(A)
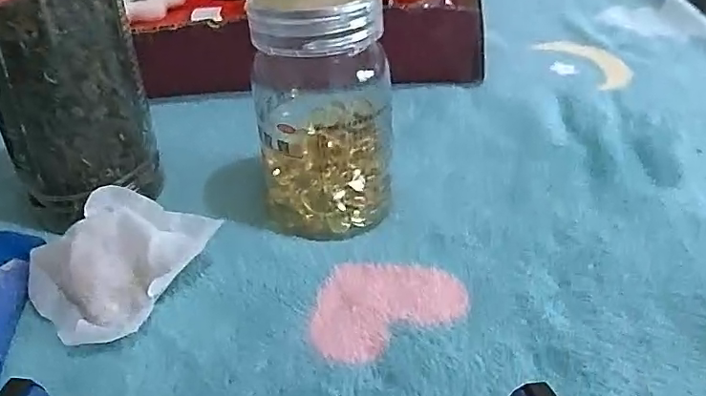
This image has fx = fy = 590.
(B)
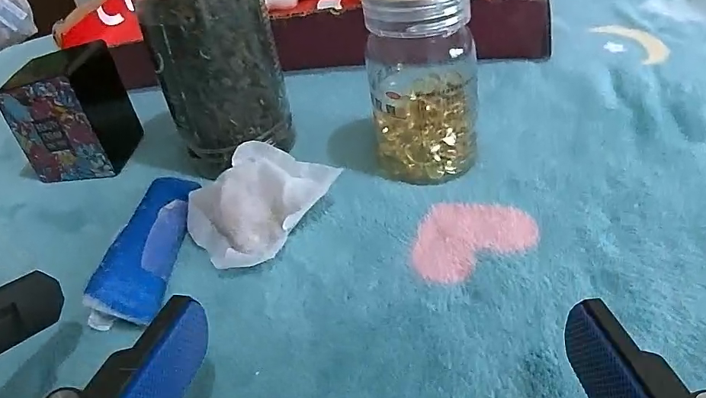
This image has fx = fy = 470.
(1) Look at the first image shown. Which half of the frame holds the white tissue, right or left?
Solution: Left.
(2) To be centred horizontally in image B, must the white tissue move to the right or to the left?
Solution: Right.
